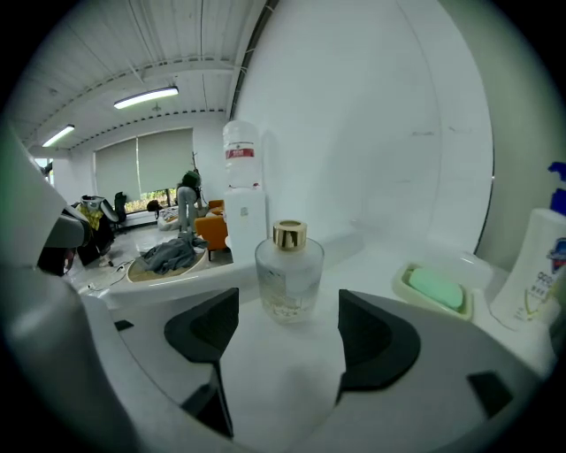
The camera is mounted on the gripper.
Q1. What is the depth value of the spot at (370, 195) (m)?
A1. 0.29

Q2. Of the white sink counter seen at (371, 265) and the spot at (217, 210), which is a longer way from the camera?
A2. spot at (217, 210)

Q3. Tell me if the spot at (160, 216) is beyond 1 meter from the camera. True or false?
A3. true

